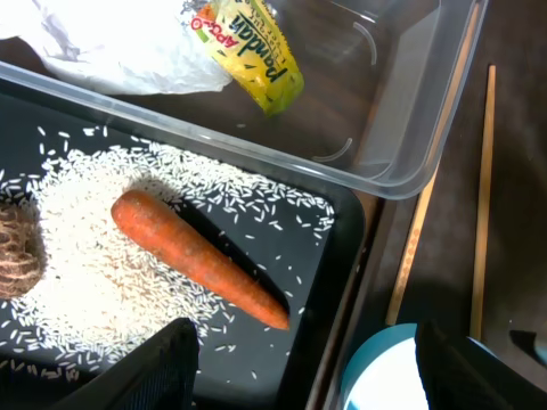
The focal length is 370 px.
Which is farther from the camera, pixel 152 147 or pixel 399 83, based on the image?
pixel 152 147

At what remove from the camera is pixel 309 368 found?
26.4cm

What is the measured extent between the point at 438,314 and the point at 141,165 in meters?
0.236

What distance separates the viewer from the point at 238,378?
0.260m

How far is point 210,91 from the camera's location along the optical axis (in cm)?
24.6

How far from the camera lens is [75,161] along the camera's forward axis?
0.244 m

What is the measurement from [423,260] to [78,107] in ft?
0.829

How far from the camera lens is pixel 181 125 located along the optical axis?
0.535ft

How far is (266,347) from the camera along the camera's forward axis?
0.854 ft

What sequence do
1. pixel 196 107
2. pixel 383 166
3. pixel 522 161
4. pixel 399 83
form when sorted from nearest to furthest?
pixel 383 166 < pixel 399 83 < pixel 196 107 < pixel 522 161

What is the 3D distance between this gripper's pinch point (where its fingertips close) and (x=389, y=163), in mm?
120

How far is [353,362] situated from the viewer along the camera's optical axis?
248 millimetres

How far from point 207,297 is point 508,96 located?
0.265 meters

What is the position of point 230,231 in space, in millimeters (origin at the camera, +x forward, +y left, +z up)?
(254, 28, -18)

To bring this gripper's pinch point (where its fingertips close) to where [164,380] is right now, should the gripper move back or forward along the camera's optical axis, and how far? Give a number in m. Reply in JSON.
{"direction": "back", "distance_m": 0.018}

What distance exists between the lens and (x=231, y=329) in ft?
0.846

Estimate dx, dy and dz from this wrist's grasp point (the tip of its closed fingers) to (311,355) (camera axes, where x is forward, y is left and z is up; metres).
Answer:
(0.168, -0.020, -0.074)

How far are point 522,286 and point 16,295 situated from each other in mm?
350

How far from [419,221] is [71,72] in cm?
24.1

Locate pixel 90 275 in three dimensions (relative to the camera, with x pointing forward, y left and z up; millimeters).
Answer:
(244, 114, -44)

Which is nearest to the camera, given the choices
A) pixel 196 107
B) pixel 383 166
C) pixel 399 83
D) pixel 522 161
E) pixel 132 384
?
pixel 132 384

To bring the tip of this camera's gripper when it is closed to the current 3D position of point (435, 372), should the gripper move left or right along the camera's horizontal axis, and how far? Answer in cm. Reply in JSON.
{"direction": "right", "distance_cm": 2.9}

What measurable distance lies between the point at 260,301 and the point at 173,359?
0.163m

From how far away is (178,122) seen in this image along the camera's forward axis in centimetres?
16.3

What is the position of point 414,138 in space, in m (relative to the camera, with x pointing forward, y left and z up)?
(0.174, -0.068, 0.032)

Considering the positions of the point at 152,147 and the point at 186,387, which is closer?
the point at 186,387

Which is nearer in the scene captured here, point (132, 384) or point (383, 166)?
point (132, 384)
